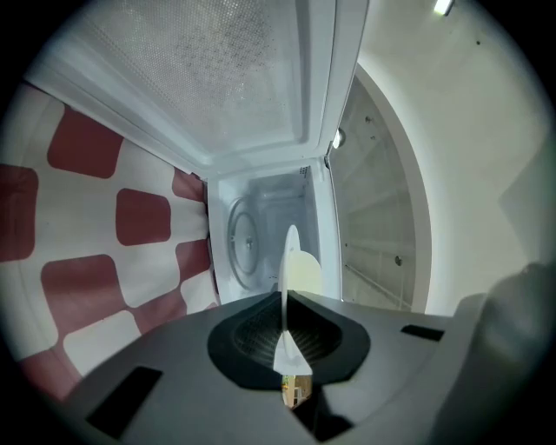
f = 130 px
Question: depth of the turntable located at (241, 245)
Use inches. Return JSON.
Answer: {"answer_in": 12.6}

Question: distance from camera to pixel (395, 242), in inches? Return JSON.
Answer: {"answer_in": 85.1}

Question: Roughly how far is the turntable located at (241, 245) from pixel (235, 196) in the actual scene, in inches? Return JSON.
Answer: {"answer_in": 4.8}

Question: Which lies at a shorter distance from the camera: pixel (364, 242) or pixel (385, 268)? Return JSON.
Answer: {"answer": "pixel (385, 268)"}

